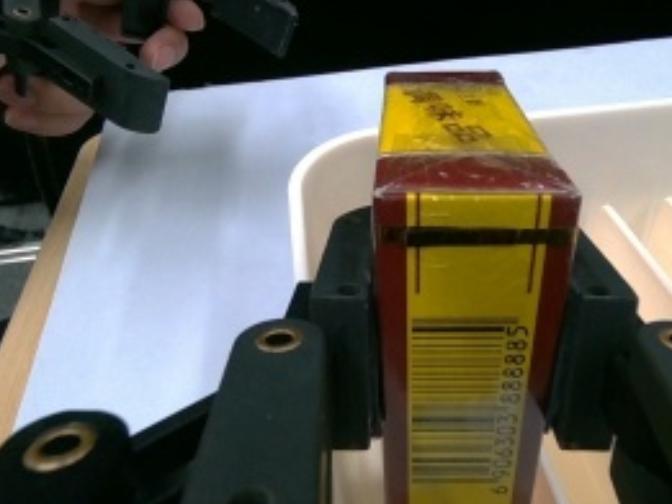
Where along the depth axis is the spot at [122, 183], counting from the camera? (in inches) Answer in JSON. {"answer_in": 12}
Estimate the distance from the camera to the spot at [55, 281]. (in inches) Answer in JSON. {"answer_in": 11}
Can you tell how far the spot at [346, 145] is from the camera? (in inches) Answer in JSON. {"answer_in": 6}
Compared with the spot at [96, 387], is the spot at [670, 495] farther from the camera? Answer in JSON. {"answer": false}
Kindly provide the distance between the spot at [346, 145] and the spot at [670, 495]. (in inches) Answer in JSON. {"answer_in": 4}
What is the true 3D distance from the spot at [55, 281] to the spot at [603, 122]? (in inches) Answer in JSON. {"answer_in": 10}
Work out how far the spot at [608, 201] is from the camera's viewpoint. (in inches) Answer in JSON. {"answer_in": 7}
Give the depth of the spot at [603, 122] relative to the camera. (in inches) Answer in JSON. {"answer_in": 6}
